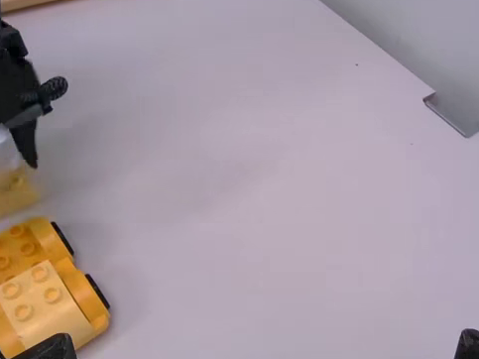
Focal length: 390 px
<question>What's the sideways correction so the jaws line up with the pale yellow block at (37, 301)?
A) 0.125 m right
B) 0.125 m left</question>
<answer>B</answer>
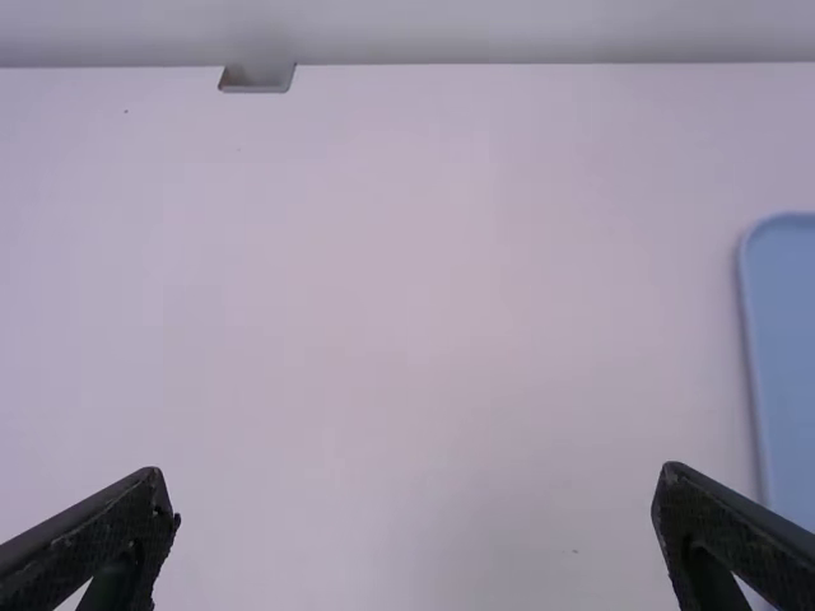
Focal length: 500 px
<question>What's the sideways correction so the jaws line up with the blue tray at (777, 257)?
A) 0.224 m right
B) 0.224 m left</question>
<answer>A</answer>
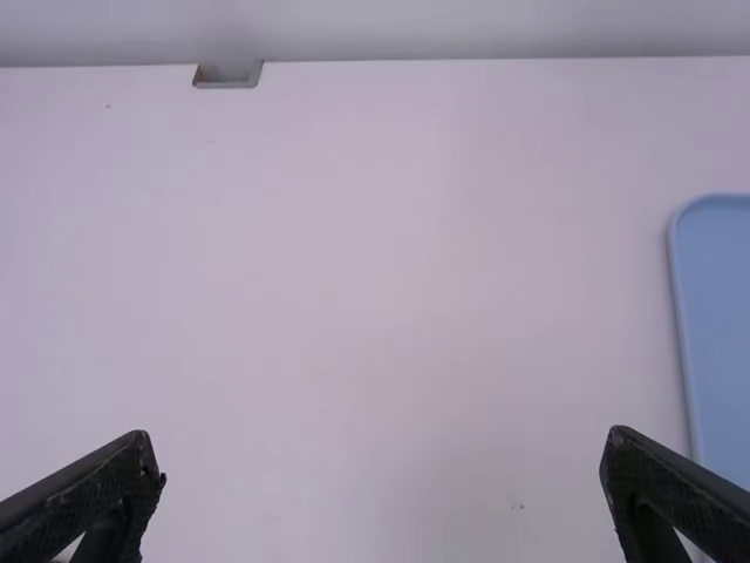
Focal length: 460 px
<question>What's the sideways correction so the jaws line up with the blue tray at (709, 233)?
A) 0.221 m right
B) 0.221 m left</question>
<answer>A</answer>
